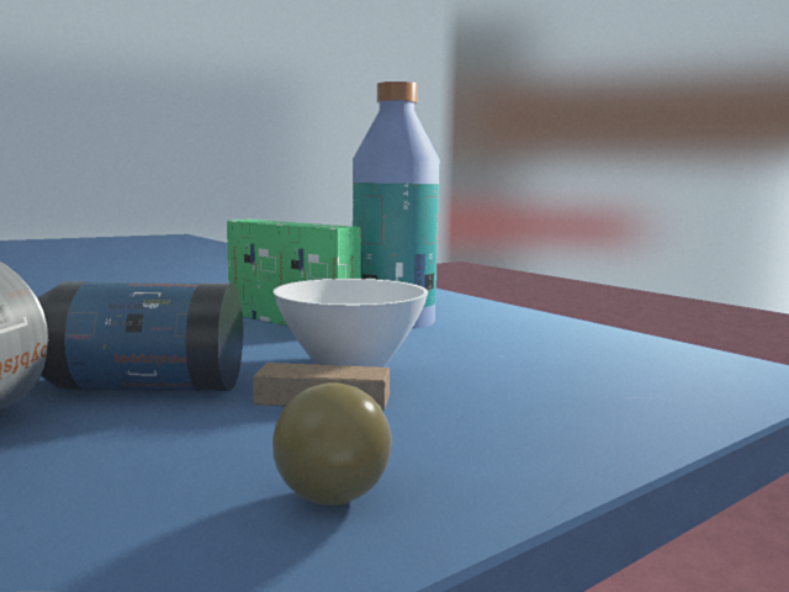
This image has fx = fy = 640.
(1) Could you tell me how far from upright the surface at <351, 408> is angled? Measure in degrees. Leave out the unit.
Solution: 53
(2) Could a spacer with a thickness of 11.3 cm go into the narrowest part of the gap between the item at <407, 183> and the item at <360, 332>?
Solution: No
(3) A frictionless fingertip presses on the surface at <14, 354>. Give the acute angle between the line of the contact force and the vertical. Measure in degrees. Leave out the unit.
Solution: 85
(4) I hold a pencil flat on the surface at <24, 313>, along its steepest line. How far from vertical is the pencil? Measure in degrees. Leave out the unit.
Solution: 20
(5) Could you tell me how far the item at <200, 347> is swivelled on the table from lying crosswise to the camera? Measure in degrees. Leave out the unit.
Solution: 1
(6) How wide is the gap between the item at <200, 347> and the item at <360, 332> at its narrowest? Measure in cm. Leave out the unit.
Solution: 1.8
